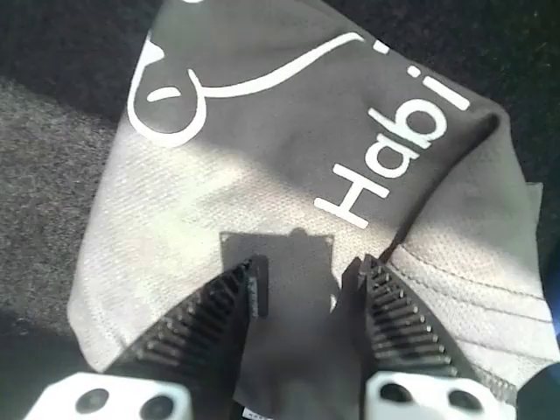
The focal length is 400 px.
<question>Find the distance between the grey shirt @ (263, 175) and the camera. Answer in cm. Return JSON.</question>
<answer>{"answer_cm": 14.2}</answer>
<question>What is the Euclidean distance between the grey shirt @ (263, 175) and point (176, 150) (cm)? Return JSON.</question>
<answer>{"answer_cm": 3.1}</answer>
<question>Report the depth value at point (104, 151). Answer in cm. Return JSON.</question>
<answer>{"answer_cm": 16.4}</answer>
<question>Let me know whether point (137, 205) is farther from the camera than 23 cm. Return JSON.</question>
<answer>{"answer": false}</answer>
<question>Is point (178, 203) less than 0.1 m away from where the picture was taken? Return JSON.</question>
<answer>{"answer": false}</answer>
